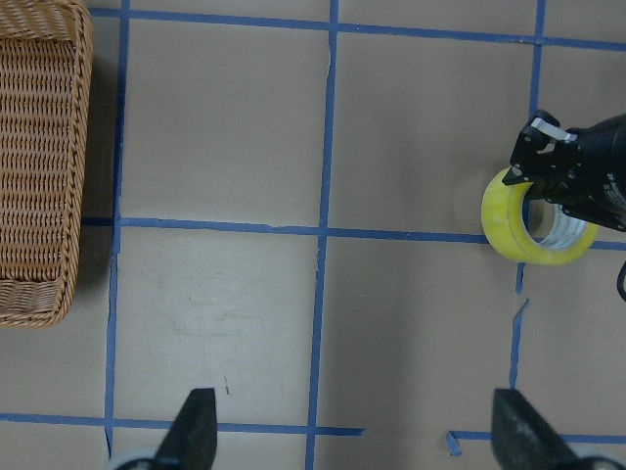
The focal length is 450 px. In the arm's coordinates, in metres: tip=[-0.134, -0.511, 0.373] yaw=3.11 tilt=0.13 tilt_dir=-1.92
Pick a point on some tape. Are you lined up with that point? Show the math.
Tape: at (570, 237)
Spot straight below the gripper: (316, 288)
Offset right in the image ≈ 0.270 m
Offset up in the image ≈ 0.056 m
Image right, in the arm's axes = (cos(yaw), sin(yaw)) = (cos(3.11), sin(3.11)) = (-1.000, 0.032)
Image up, in the arm's axes = (-sin(yaw), cos(yaw)) = (-0.032, -1.000)
Move = offset right × image right + offset up × image up = 0.270 × (-1.000, 0.032) + 0.056 × (-0.032, -1.000) = (-0.272, -0.047) m
New position = tip + move = (-0.134, -0.511) + (-0.272, -0.047) = (-0.406, -0.558) m
Distance to move = √((-0.272)² + (-0.047)²) = 0.276 m
Lined up (within 0.02 m)? 0.276 ≥ 0.02, so no
